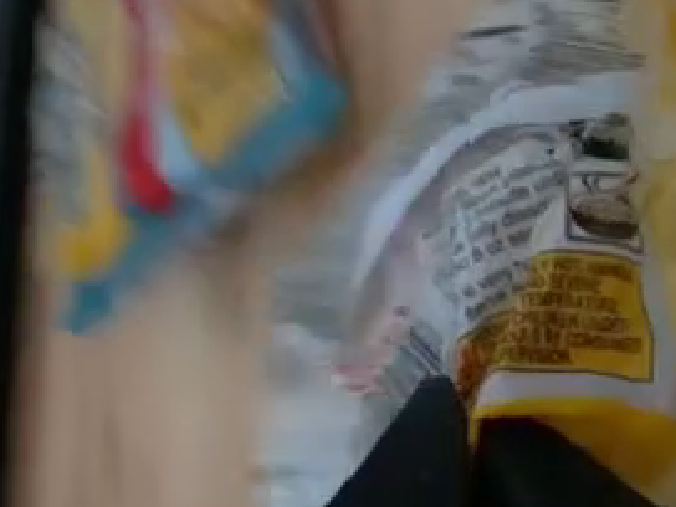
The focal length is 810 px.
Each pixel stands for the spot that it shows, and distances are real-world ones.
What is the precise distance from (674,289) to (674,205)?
11 millimetres

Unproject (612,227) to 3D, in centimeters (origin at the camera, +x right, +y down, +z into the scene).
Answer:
(3.3, -0.3, 9.4)

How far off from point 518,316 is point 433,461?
22mm

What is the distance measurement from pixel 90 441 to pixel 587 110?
0.24 meters

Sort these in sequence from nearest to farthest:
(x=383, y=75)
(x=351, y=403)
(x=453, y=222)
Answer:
(x=453, y=222), (x=351, y=403), (x=383, y=75)

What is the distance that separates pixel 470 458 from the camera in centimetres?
8.3

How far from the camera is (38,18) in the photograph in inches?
14.68

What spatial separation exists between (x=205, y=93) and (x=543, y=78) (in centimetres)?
12.9

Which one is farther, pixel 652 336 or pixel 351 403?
pixel 351 403

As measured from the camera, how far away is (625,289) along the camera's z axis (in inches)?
3.62

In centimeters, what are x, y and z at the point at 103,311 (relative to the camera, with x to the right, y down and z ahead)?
(-7.2, 1.8, 25.3)

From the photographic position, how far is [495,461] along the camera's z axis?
79 millimetres

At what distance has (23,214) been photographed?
1.146 feet

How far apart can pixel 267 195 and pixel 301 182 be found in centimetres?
1.5

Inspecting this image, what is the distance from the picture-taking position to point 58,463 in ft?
1.00

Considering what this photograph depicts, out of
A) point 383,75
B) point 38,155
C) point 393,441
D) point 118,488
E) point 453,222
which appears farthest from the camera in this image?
point 38,155

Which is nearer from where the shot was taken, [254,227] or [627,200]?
[627,200]

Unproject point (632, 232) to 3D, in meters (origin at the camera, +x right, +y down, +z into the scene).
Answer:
(0.035, -0.003, 0.094)

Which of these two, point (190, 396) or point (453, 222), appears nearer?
point (453, 222)

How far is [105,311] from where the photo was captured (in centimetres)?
25.3

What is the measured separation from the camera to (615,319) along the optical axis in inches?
3.58

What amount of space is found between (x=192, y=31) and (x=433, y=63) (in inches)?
2.67

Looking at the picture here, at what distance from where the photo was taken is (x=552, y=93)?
104mm
